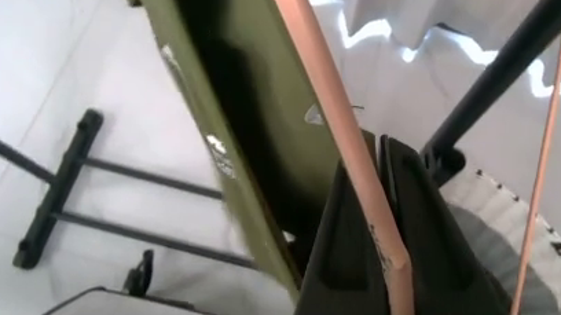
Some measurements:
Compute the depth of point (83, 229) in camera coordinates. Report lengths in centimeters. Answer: 113.4 cm or so.
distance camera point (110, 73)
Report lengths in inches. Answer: 50.5 in or so.
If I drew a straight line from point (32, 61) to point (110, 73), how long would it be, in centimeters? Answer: I'd say 20.9 cm.
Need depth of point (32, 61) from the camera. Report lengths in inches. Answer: Estimated at 50.9 in.
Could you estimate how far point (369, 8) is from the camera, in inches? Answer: Its depth is about 47.6 in.
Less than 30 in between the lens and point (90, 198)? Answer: no
